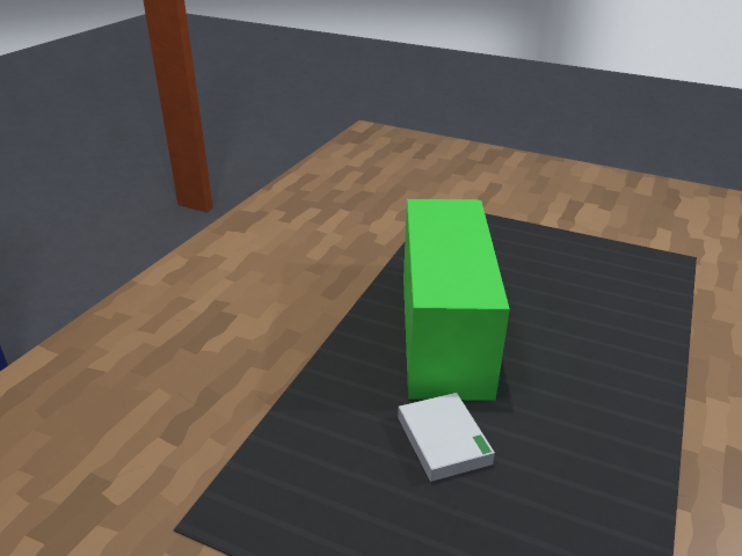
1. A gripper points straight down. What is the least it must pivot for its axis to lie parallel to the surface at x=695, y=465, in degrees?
90
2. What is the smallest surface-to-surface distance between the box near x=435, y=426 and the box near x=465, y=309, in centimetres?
0.6
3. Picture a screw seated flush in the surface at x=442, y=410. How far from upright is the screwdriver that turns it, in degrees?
0
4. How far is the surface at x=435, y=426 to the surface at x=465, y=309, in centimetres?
11.0
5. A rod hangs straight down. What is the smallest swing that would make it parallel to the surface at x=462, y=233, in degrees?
90
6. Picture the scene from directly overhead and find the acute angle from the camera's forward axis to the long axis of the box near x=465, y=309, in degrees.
1
